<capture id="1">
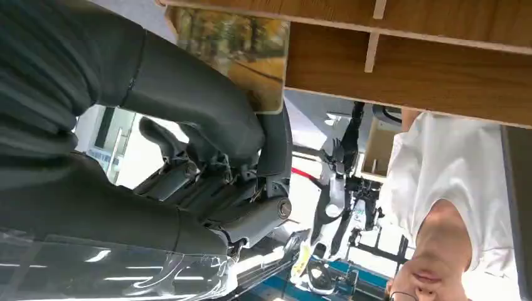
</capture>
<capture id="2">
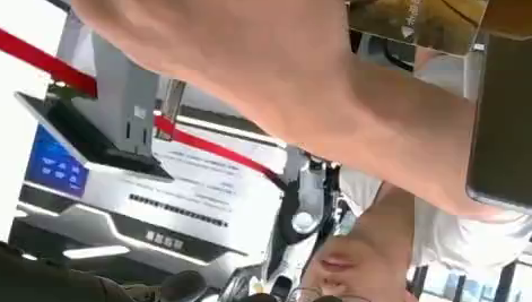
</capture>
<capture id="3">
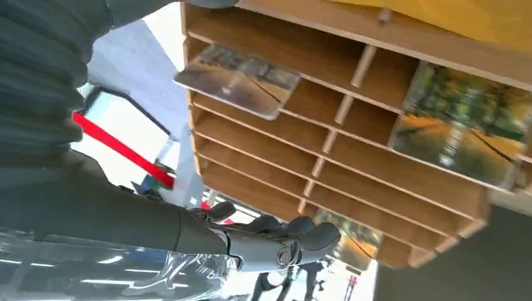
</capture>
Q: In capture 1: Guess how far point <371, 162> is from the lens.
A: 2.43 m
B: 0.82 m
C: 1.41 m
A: A
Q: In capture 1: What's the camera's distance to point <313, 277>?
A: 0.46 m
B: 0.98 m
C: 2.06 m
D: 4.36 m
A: C
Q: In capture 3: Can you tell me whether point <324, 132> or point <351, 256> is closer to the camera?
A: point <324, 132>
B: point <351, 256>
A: A
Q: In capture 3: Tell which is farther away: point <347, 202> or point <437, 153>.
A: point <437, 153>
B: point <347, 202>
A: B
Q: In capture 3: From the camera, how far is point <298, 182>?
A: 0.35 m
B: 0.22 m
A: B
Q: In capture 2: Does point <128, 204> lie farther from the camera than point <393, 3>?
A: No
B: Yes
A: B
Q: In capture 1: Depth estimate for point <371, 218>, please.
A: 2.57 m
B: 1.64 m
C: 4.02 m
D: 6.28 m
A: C
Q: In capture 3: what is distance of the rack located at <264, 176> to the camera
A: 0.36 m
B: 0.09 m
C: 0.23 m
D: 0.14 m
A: C
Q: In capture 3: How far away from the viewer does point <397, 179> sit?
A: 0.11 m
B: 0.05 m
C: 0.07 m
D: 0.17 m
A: D
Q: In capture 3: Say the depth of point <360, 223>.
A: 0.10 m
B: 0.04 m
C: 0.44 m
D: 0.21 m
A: D
